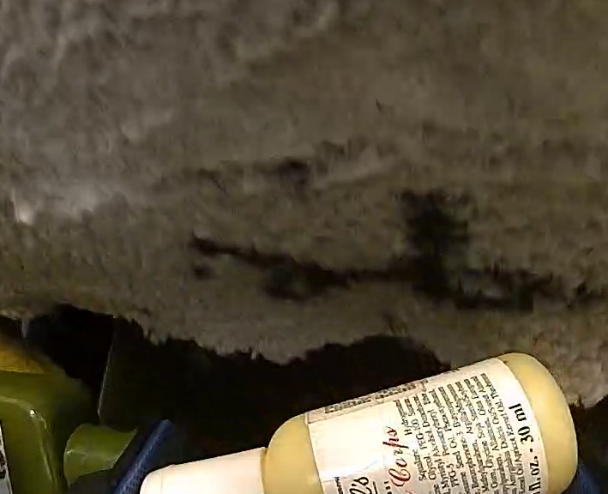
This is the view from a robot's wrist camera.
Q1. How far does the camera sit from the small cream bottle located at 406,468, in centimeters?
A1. about 8.0 cm

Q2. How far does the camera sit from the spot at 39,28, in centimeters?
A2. about 6.9 cm

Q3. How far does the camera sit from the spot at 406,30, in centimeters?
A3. about 5.8 cm

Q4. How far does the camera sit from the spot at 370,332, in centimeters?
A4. about 16.9 cm

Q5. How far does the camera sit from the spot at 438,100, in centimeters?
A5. about 6.7 cm

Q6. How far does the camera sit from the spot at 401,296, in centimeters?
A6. about 12.8 cm

